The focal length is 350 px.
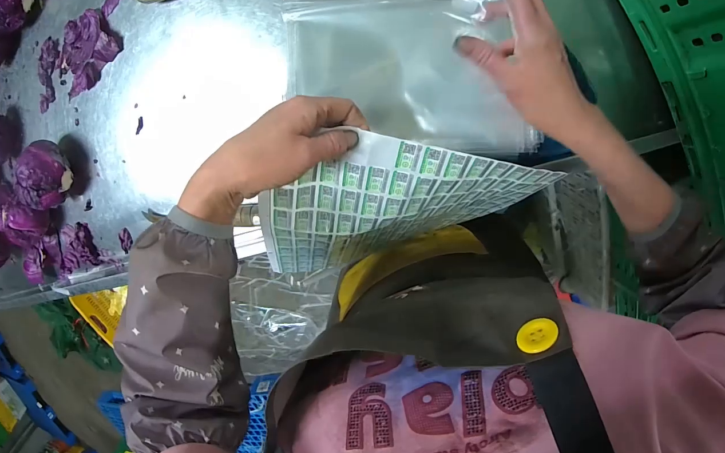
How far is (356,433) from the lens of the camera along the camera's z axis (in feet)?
0.63

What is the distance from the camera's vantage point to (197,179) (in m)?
0.21

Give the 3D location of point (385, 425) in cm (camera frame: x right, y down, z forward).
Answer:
(1.2, 12.3, 19.2)

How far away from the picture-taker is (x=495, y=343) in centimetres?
17.8

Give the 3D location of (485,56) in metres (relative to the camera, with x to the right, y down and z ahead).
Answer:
(0.082, -0.114, 0.206)

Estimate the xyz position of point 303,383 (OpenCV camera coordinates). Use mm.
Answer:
(-46, 121, 249)

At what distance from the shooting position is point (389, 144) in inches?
10.46

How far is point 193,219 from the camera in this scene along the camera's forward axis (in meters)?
0.21

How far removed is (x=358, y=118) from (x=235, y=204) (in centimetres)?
11.3

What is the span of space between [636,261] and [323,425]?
11.37 inches

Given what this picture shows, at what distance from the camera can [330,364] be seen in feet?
0.84

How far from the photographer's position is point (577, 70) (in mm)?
321

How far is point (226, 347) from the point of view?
259 millimetres

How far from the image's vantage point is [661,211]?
0.20 metres
